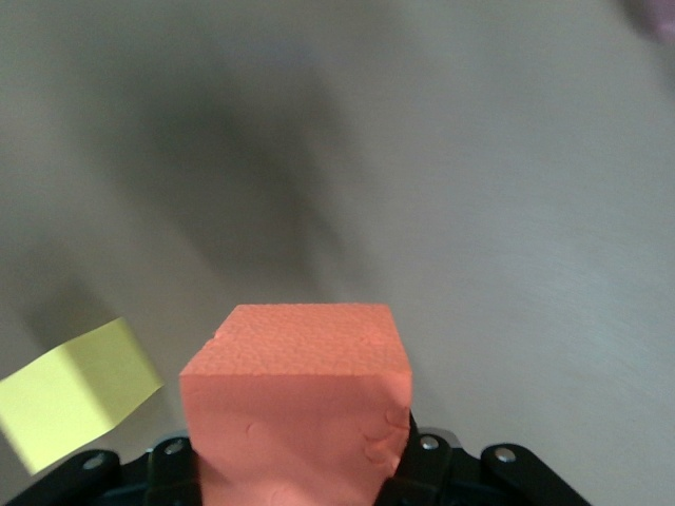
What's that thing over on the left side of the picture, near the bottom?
A yellow cube
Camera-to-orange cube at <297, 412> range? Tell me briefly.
Around 4.2 inches.
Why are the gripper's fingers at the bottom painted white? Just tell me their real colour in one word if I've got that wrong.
Black
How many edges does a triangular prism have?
A triangular prism has nine edges.
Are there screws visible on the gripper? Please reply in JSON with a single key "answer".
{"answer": "yes"}
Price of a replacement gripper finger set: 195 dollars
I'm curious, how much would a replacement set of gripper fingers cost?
195 dollars
